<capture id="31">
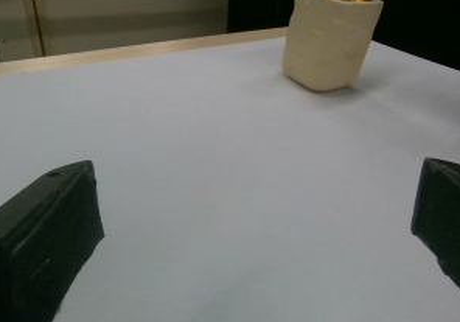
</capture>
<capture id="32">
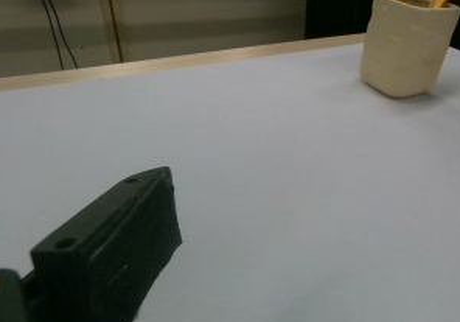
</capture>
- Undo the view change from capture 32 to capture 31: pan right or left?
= left
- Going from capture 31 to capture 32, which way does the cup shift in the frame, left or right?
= right
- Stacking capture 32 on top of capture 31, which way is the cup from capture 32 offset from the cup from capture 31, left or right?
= right
